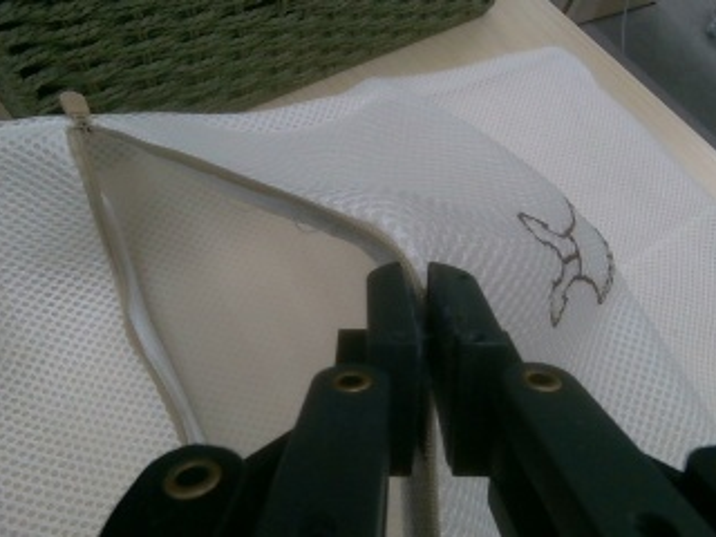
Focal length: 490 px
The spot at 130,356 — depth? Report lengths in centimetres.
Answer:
21.4
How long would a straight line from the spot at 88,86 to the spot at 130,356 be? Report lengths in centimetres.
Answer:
13.4
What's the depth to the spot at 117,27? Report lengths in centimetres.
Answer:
22.6
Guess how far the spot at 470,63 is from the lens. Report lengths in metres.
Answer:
0.369
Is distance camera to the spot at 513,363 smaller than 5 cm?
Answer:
no
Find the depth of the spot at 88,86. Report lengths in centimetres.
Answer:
23.8
